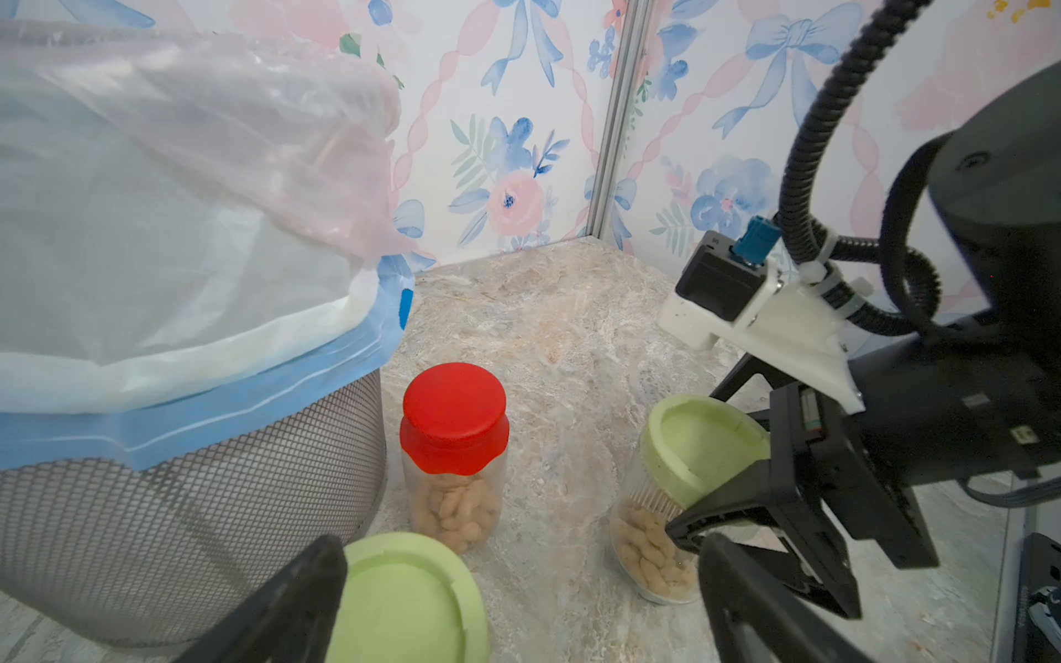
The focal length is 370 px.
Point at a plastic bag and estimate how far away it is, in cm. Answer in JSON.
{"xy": [182, 148], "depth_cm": 9.0}
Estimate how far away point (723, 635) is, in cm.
8.2
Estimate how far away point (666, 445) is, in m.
0.224
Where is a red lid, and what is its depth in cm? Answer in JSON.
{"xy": [455, 424], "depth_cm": 21.7}
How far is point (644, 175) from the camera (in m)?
0.780
